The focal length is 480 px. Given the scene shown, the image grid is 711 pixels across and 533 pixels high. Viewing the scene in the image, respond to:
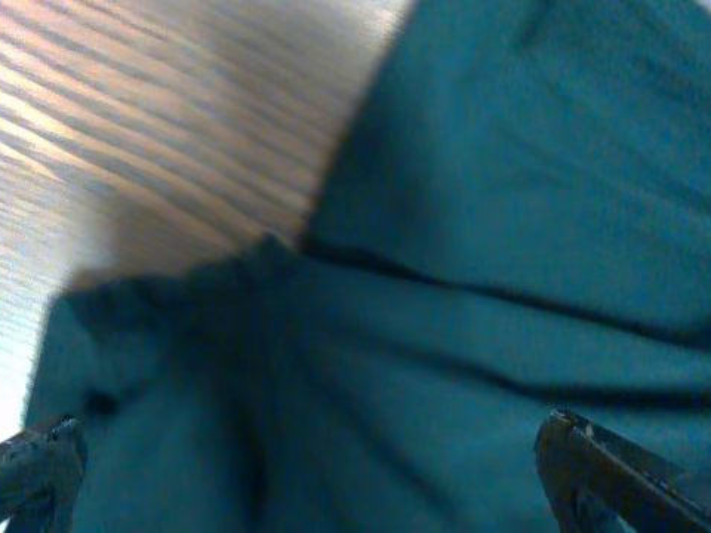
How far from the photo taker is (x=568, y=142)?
0.282 meters

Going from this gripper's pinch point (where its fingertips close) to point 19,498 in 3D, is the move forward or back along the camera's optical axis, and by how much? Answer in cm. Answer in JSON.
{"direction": "back", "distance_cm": 2.5}

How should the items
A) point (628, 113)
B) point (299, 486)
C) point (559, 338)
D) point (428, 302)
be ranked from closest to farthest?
point (299, 486) < point (428, 302) < point (559, 338) < point (628, 113)

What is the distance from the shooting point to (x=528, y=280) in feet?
0.865

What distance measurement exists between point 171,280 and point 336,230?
7.8 centimetres

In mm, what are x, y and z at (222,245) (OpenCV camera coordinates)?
(-58, -9, 205)

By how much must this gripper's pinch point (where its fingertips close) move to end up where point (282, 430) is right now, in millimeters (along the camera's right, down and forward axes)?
(-23, 38, 113)

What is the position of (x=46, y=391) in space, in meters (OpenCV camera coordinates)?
(-0.119, 0.048, 0.175)

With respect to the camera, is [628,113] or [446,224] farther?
[628,113]

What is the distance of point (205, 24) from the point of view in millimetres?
210

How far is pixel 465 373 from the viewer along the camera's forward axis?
24.4cm

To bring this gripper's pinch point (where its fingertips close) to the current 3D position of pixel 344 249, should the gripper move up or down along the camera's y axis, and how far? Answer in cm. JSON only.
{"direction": "up", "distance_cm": 4.2}

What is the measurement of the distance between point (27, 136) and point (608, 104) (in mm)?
305

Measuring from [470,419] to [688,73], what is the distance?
0.863 ft

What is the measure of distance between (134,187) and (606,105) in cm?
26.7

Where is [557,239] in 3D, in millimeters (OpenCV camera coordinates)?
(110, -15, 273)

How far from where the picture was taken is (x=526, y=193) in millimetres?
268

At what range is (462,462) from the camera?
9.42 inches

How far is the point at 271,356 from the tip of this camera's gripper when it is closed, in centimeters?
11.7

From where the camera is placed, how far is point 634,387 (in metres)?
0.285

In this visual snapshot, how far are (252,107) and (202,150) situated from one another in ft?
0.102

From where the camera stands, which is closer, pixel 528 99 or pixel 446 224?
pixel 446 224

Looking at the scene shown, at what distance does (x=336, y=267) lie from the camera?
223 millimetres

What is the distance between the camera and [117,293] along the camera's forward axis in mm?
187

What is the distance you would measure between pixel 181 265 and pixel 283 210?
0.051 m

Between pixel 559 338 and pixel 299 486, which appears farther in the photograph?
pixel 559 338

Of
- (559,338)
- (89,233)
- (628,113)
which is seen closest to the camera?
(89,233)
